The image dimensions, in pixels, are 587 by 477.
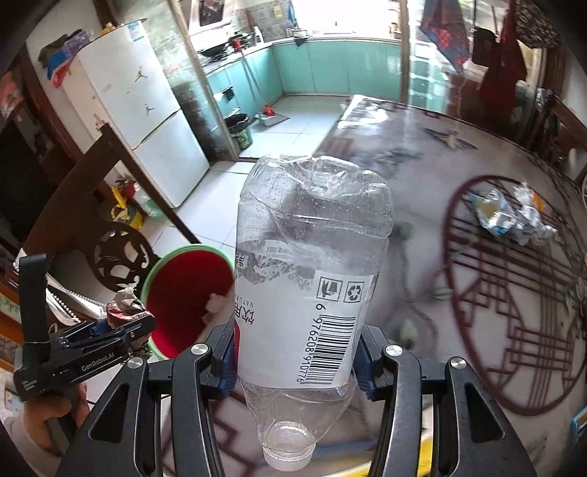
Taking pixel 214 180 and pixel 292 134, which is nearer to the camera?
pixel 214 180

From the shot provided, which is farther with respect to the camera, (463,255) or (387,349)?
(463,255)

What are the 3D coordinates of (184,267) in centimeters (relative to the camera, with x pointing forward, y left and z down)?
(45.5, 23.9, 4.2)

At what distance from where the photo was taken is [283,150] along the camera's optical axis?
168.4cm

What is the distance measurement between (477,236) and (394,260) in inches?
5.74

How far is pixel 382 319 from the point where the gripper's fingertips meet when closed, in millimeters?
142

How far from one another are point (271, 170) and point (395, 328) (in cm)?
21.4

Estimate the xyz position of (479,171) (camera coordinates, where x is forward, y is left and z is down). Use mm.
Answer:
(309, -357, -147)

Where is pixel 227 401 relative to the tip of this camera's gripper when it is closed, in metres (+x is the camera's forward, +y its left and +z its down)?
(0.074, 0.075, 0.135)

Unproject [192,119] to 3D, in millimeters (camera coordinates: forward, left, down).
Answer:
(1483, 823, -1036)

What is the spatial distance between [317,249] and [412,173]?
34.2 centimetres

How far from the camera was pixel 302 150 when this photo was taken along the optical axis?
163.7cm

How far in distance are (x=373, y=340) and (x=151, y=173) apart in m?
1.642

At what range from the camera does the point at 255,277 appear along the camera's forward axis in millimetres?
76

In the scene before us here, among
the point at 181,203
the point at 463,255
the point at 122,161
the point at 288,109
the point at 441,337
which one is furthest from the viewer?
the point at 288,109

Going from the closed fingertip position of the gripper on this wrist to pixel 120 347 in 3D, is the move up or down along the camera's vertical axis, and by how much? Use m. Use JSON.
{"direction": "down", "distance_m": 0.045}

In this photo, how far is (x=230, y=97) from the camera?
1.650 meters

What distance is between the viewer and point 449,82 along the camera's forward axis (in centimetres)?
64.0

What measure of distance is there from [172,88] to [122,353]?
1.902m

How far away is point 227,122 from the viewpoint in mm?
1654

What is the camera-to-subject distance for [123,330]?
0.508ft

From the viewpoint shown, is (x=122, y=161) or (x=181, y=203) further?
(x=181, y=203)

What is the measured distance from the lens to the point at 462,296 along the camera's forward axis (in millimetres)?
214

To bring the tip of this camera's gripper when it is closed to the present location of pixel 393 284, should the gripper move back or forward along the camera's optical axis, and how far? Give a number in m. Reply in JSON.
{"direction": "forward", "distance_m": 0.114}

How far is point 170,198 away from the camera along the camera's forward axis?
148.1cm

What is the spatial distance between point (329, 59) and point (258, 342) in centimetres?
268.4

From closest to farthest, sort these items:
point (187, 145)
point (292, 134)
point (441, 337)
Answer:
point (441, 337), point (187, 145), point (292, 134)
